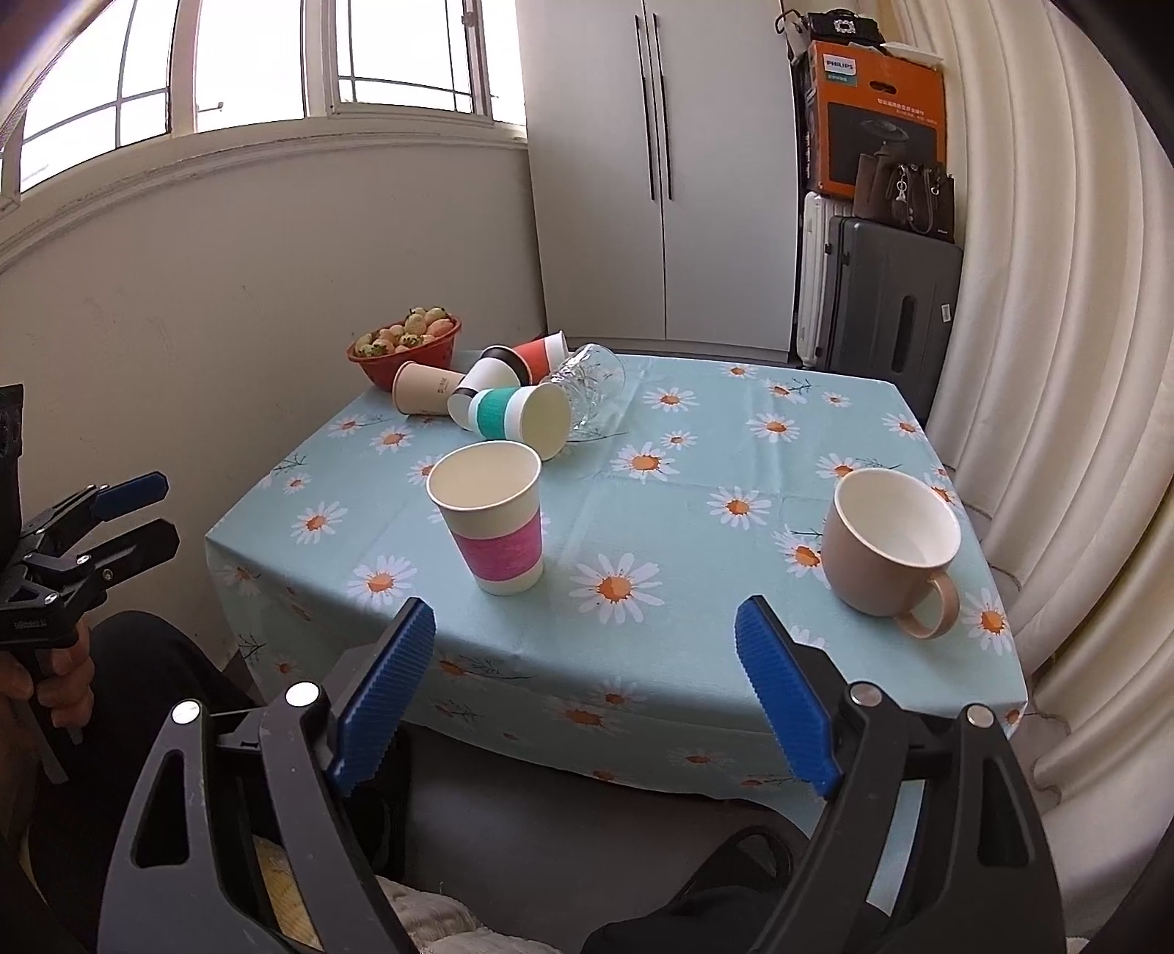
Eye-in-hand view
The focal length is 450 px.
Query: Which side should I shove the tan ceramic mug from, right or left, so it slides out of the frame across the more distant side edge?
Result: right
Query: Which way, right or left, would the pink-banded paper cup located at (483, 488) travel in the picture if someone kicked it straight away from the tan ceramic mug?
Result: left
